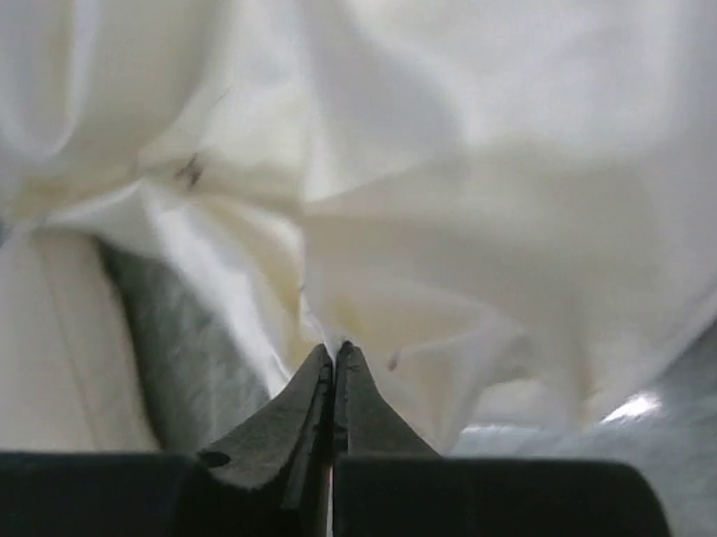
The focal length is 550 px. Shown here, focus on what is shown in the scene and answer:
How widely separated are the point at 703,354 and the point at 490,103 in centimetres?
10.9

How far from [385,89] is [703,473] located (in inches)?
6.88

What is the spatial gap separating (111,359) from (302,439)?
309 millimetres

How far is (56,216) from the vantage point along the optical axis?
0.329 metres

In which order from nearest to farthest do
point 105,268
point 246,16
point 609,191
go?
point 609,191 → point 246,16 → point 105,268

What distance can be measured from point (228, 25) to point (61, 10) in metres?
0.081

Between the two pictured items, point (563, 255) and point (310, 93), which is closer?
point (563, 255)

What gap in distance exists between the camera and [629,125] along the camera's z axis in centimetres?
17.5

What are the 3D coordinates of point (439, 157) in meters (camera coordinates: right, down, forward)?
(0.031, -0.042, 0.210)

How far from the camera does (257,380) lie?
0.988 ft

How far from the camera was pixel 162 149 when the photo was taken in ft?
0.960

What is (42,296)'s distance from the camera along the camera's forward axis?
1.112 feet

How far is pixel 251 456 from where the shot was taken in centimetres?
7.4

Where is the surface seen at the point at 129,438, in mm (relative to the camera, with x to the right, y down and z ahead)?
(-145, 108, 344)

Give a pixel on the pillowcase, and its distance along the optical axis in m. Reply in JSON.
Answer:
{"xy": [501, 167], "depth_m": 0.200}

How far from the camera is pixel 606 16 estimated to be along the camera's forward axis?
174mm

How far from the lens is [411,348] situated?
201mm

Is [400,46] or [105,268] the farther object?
[105,268]
